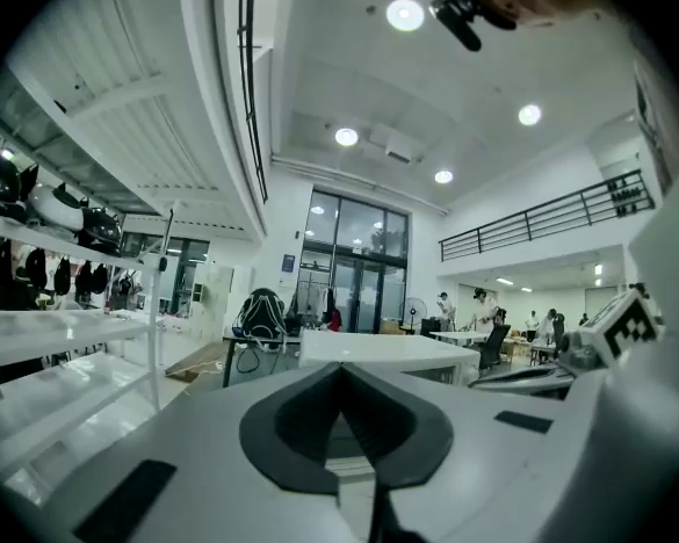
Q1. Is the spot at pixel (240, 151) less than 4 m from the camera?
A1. yep

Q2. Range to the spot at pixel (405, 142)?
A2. Depth: 374.7 cm.

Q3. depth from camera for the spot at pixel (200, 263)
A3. Somewhere near 328.2 cm.

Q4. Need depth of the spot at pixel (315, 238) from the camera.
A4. Somewhere near 473.1 cm.

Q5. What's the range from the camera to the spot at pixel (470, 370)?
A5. Estimated at 31.1 cm.

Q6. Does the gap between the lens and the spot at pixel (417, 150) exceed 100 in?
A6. yep

